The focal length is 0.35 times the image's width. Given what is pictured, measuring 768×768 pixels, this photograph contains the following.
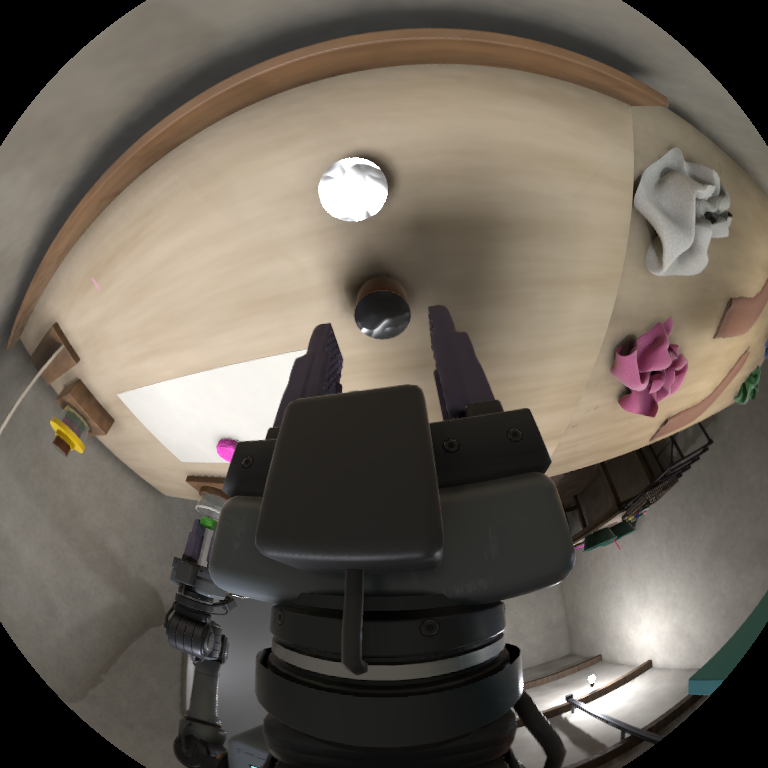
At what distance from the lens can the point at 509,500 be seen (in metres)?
0.05

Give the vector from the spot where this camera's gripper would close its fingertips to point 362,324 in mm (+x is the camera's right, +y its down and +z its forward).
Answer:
(-13, -10, 19)

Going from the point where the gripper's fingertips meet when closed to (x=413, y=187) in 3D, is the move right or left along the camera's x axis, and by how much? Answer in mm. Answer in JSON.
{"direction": "right", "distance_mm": 19}

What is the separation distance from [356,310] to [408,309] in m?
0.03

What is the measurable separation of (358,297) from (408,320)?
36mm

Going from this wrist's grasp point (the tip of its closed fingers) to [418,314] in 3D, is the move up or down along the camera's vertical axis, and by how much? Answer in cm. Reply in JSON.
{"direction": "up", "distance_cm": 2.3}

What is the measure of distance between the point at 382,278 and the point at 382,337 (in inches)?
1.59

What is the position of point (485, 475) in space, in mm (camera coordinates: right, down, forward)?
(25, 22, 60)

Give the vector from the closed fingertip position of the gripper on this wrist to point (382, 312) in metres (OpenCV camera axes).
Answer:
(0.000, -0.016, 0.013)

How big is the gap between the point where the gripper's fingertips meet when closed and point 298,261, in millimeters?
81

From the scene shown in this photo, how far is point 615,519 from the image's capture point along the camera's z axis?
56.73 inches

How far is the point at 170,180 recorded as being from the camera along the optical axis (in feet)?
0.36

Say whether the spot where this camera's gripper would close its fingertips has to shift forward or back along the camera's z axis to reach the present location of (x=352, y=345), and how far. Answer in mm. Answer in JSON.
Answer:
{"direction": "forward", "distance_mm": 63}

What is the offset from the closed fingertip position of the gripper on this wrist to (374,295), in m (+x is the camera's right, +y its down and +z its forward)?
(-0.005, -0.025, 0.005)

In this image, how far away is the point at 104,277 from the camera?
0.15 meters

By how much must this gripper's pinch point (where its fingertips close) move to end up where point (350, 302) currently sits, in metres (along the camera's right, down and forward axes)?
(-0.024, -0.031, 0.036)

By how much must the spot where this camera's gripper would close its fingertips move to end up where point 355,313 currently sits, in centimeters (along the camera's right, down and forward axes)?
(-1.8, -1.6, 1.4)

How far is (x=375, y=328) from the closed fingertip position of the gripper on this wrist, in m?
0.02

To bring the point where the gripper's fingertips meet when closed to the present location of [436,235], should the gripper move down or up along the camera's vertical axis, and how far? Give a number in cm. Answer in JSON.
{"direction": "up", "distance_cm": 6.8}

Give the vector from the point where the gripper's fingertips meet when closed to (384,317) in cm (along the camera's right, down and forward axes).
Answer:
(0.1, -1.4, 1.6)
